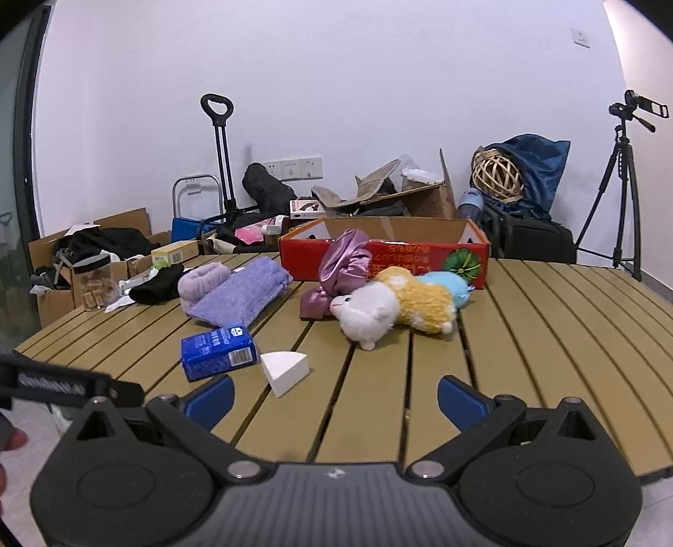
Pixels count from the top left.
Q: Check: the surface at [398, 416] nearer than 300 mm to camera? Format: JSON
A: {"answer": true}
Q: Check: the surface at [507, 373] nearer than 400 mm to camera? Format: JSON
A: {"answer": true}
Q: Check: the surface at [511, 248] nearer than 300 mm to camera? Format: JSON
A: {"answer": false}
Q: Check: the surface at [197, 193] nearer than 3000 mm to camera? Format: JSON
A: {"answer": true}
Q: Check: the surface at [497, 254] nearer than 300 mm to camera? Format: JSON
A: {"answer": false}
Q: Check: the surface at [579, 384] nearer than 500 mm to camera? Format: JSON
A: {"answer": true}
